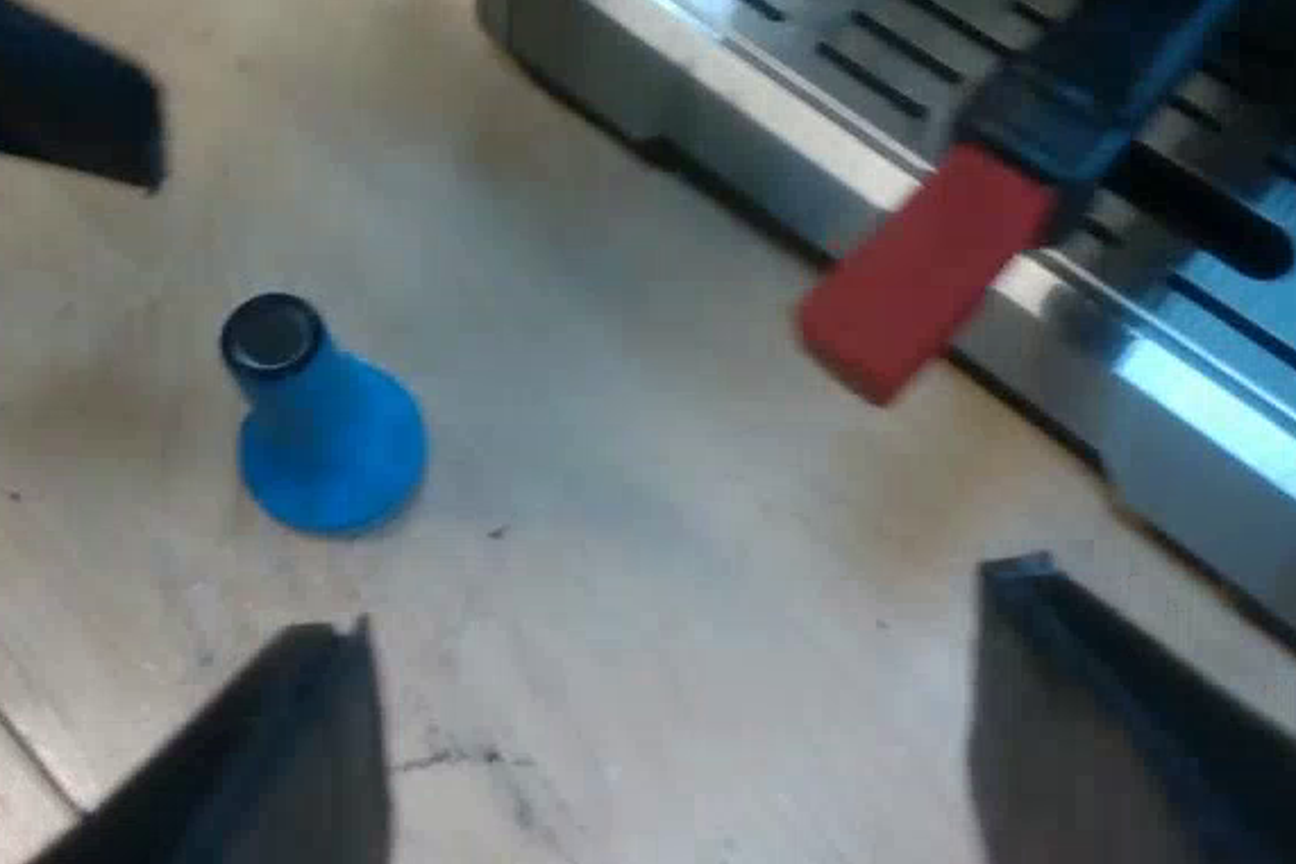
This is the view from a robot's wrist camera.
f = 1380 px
Let's figure out how wide the blue tamper at (323,438) is. (in cm)
4.6 cm
What's the depth of the blue tamper at (323,438) in this frame? (in cm)
35.0 cm
